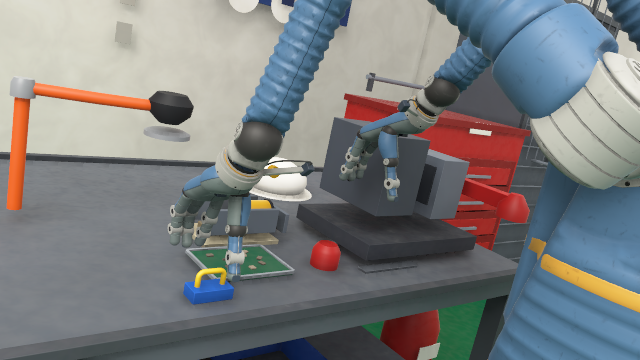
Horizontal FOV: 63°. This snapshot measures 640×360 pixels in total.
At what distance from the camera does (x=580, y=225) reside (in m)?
0.666

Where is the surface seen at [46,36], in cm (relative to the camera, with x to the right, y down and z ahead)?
(-206.3, -108.2, 392.7)

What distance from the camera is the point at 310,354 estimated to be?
181.4 centimetres

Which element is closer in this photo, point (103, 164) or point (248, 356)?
point (248, 356)

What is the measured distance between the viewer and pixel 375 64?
5963 millimetres

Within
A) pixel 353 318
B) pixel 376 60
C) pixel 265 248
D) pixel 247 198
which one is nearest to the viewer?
pixel 247 198

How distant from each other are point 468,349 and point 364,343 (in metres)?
1.157

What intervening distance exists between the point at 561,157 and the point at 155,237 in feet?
3.653

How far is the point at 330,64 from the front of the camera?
219.81 inches

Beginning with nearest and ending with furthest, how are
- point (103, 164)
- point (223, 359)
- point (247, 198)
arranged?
point (247, 198) → point (223, 359) → point (103, 164)

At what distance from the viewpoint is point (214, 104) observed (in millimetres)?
4914

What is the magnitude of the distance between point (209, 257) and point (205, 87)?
3.721 meters

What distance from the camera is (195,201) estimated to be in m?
1.102

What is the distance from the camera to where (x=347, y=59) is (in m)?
5.700

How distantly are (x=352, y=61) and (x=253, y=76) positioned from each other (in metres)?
1.250

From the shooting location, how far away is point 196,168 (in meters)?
2.226

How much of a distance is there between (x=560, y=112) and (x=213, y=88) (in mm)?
4547

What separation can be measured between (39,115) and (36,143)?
8.86 inches

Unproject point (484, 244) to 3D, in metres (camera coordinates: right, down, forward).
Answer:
(1.132, 0.444, 3.582)

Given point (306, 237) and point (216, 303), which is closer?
point (216, 303)

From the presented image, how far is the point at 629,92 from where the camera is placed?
1.678 feet

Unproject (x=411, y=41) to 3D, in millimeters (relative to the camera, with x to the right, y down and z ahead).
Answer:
(1088, -1648, 6193)

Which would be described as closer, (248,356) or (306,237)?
(306,237)
